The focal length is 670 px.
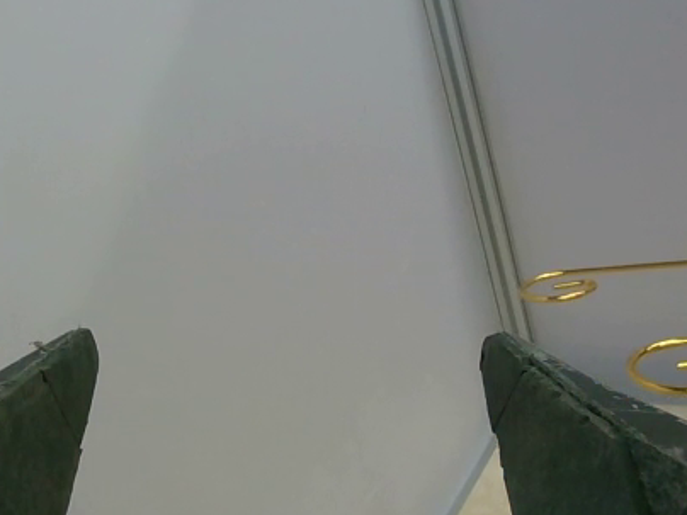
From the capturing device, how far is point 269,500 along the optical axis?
1.703 feet

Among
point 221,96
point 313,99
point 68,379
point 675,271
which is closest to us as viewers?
point 68,379

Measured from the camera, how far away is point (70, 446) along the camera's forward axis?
130 millimetres

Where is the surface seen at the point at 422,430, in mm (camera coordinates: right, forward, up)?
(83, 719, -186)

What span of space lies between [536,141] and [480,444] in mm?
369

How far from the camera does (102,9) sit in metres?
0.42

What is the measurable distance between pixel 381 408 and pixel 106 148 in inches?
14.79

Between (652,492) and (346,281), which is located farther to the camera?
(346,281)

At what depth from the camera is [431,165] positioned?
2.578 feet

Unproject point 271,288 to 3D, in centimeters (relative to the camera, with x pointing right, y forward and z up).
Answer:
(-6.0, 54.2, -2.5)

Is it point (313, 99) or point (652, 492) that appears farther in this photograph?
point (313, 99)

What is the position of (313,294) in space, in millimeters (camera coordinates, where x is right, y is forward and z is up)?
(-27, 587, -33)

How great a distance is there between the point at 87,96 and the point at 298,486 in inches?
13.72

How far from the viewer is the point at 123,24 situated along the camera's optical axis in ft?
1.44

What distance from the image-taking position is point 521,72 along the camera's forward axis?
796 mm

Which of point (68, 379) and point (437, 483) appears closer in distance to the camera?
point (68, 379)

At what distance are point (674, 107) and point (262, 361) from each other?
520 millimetres

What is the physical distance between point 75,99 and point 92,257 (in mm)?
100

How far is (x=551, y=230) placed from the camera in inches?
33.49

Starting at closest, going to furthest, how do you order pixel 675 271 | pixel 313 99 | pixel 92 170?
pixel 92 170, pixel 313 99, pixel 675 271

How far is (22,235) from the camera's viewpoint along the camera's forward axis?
0.37 meters

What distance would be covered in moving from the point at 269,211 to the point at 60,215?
0.19 meters

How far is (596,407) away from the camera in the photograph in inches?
4.03
